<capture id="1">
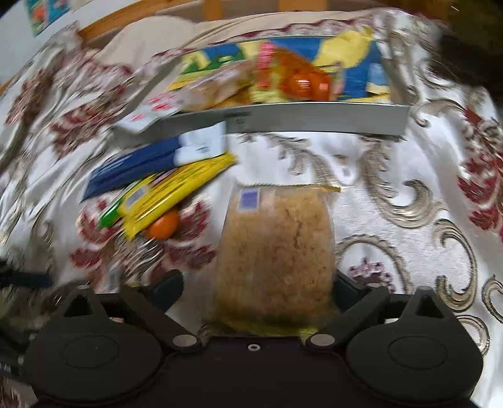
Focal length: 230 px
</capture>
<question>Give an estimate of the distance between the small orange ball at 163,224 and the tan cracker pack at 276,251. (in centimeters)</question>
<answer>9.6</answer>
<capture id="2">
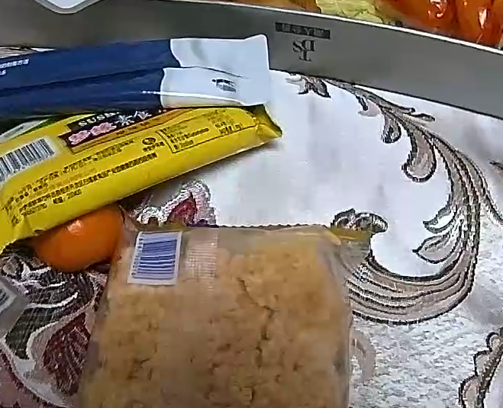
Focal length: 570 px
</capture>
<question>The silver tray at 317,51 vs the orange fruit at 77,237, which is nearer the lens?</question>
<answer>orange fruit</answer>
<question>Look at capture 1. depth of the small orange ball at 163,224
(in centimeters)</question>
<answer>17.7</answer>
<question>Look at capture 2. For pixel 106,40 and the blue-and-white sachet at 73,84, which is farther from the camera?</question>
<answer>pixel 106,40</answer>
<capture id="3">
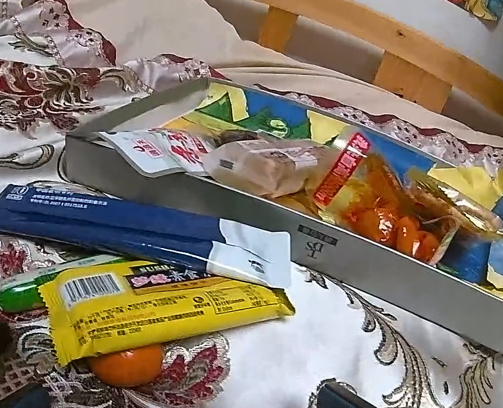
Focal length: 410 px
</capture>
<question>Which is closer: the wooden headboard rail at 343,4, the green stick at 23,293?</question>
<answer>green stick</answer>
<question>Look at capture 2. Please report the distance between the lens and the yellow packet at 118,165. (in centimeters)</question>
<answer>18.6</answer>
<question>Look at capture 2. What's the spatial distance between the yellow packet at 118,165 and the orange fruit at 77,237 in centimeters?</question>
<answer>2.8</answer>
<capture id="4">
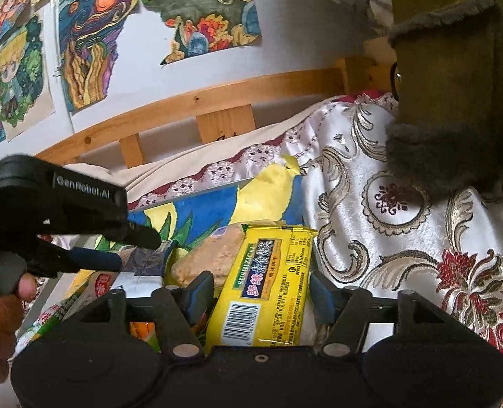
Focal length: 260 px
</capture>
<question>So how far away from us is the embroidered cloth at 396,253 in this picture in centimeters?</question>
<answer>17.4</answer>
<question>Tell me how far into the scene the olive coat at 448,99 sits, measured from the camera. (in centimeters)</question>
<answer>12.8</answer>
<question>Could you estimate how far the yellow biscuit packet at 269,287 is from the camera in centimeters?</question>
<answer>14.4</answer>
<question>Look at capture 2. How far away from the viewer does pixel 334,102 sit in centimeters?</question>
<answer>23.2</answer>
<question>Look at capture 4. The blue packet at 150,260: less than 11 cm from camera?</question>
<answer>no</answer>
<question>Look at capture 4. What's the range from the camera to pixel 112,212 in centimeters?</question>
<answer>13.1</answer>
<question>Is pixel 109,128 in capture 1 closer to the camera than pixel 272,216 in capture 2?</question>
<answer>no</answer>
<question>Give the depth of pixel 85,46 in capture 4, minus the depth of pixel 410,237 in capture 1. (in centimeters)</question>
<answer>30.5</answer>
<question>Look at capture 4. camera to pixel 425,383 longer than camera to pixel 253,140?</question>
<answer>no</answer>
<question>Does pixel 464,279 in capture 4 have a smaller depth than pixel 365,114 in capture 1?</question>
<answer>yes</answer>
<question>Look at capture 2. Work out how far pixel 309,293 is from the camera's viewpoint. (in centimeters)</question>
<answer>13.7</answer>
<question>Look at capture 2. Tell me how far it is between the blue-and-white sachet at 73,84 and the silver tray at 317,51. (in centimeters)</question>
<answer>10.1</answer>
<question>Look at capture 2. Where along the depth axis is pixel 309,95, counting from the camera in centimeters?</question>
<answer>23.7</answer>
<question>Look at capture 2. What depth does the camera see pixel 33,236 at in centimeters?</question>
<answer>18.3</answer>
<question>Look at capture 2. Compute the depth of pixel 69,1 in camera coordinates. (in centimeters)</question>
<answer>22.8</answer>
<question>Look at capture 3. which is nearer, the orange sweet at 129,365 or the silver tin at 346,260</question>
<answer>orange sweet</answer>
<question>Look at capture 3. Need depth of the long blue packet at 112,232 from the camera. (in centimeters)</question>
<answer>19.3</answer>
